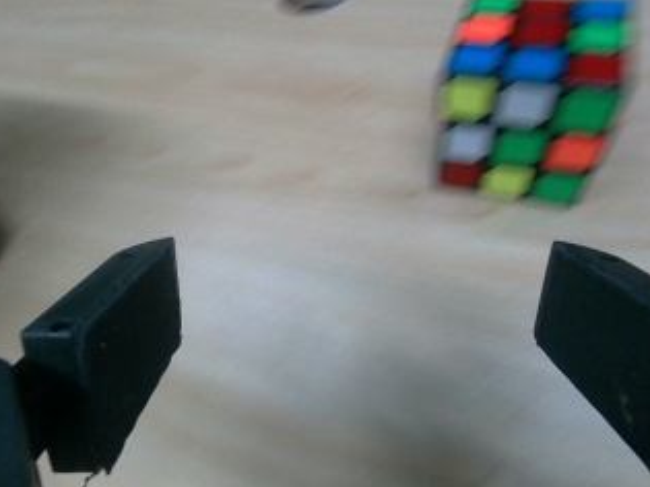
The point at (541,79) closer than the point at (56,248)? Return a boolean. true
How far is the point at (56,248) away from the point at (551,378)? 20.7 centimeters
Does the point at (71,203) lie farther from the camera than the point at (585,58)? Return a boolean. true
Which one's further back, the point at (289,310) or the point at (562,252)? the point at (289,310)
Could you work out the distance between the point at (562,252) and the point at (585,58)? 9.8 centimeters
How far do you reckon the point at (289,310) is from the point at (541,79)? 11.7 centimeters
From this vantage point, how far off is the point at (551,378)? 14.2 centimeters
